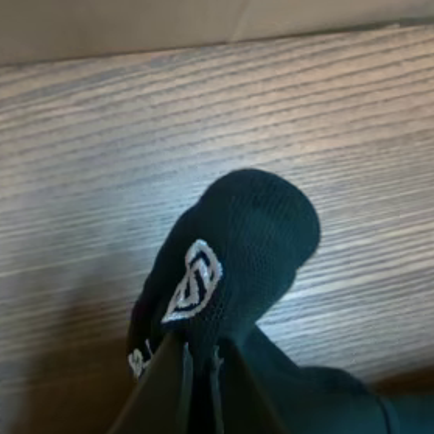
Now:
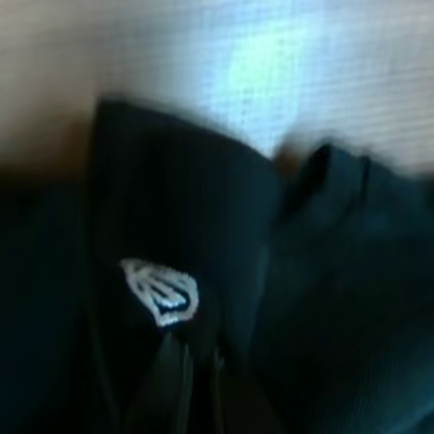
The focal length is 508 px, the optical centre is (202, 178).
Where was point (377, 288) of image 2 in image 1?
out of view
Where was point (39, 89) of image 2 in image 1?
out of view
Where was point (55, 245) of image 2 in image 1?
out of view
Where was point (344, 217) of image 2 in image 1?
out of view
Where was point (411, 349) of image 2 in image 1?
out of view
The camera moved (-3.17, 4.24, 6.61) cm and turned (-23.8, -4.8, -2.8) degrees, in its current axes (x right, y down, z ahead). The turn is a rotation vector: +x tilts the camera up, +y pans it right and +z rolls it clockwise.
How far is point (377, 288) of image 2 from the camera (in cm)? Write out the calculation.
In image 1: out of view, so can't triangulate
Depth ≈ 23.3 cm
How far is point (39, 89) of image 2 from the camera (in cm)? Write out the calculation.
In image 1: out of view, so can't triangulate
Depth ≈ 21.9 cm
